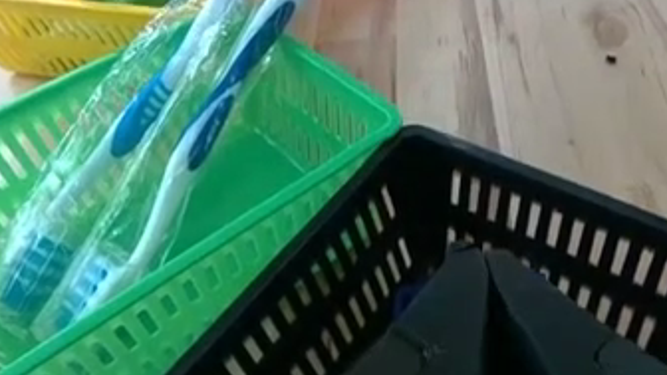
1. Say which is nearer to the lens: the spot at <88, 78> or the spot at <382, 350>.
the spot at <382, 350>
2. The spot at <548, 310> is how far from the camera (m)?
0.078 m
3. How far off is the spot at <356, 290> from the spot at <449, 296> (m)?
0.127 m
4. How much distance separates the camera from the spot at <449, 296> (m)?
0.084 m
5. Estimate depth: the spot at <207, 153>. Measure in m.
0.244 m
